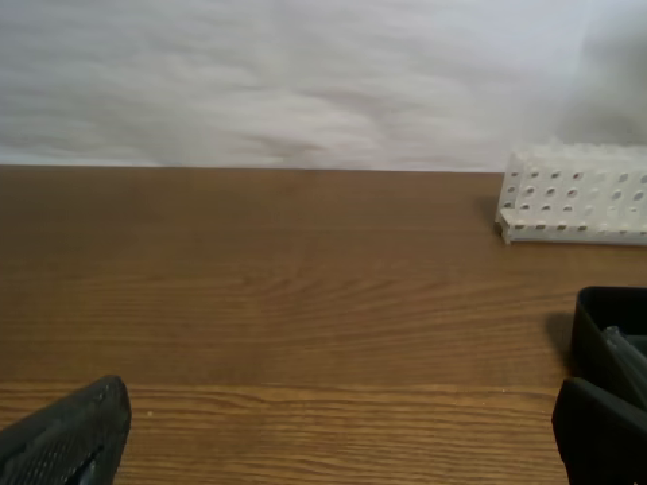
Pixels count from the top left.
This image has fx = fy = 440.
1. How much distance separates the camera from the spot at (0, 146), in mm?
643 mm.
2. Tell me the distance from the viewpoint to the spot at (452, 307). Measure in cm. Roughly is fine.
38 cm.
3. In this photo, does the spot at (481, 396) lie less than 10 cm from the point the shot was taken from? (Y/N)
N.
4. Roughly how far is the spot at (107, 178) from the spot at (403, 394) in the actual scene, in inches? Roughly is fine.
20 in.
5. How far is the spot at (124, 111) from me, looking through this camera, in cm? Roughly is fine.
60 cm.
